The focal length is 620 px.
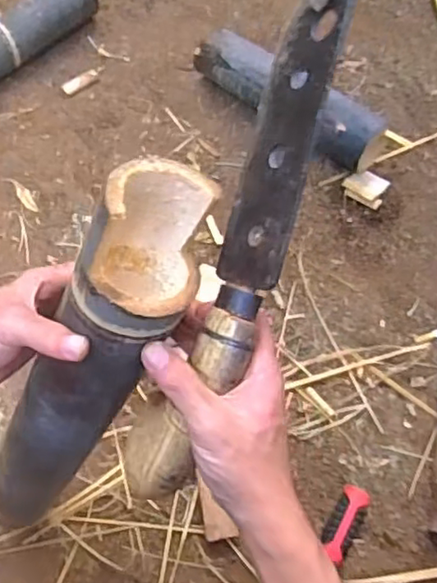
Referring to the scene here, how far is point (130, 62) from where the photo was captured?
3.408 feet

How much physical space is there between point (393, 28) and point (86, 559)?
3.206ft

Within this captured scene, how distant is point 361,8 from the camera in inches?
44.24

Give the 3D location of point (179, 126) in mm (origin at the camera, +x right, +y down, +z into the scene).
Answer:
(-65, -268, 1000)

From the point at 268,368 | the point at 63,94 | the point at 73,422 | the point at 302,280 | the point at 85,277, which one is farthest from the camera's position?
the point at 63,94

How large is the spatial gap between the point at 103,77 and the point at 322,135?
0.380m

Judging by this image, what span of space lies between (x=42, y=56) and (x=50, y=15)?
0.240 ft

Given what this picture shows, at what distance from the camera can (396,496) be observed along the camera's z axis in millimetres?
759

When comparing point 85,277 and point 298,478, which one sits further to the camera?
point 298,478

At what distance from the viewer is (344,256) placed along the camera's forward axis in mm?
909

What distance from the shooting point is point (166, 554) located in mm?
731

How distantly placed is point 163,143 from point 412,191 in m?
0.384

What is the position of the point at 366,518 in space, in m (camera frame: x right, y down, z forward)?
(0.163, 0.256, 0.748)

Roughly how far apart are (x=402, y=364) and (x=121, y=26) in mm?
733

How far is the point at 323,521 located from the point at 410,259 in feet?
1.228

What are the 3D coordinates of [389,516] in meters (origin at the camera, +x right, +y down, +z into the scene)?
(0.189, 0.253, 0.751)

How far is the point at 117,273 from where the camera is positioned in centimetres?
41.3

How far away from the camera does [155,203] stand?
39.8 cm

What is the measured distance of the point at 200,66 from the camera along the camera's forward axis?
100.1cm

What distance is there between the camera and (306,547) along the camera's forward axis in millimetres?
387

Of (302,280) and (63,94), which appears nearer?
(302,280)

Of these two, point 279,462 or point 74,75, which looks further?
point 74,75

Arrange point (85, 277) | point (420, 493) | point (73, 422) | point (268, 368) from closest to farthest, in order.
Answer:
point (85, 277)
point (268, 368)
point (73, 422)
point (420, 493)
